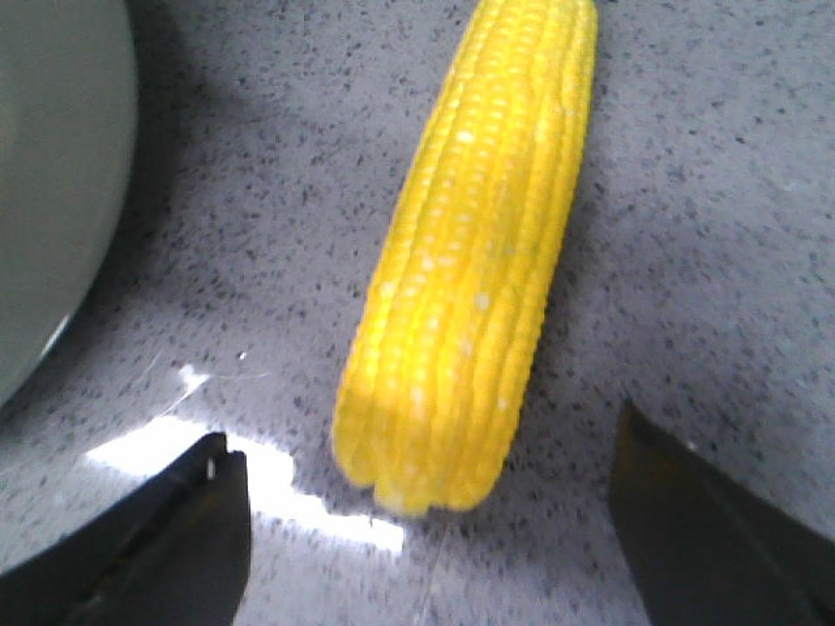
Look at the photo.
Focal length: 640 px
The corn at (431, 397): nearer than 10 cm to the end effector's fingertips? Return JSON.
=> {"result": true}
